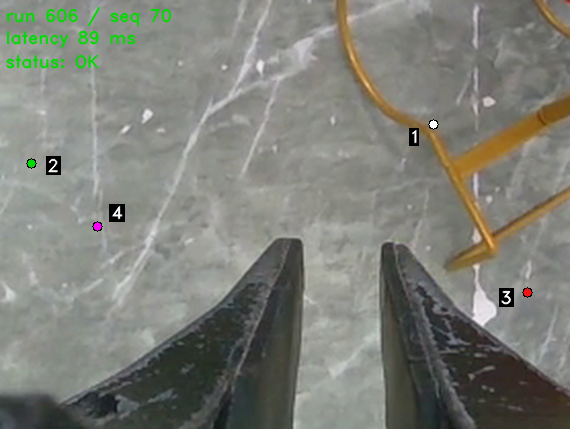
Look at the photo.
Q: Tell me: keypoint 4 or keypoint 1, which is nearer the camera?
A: keypoint 4
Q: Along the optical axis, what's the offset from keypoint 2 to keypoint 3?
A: approximately 0.082 m
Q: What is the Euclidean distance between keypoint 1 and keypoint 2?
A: approximately 0.219 m
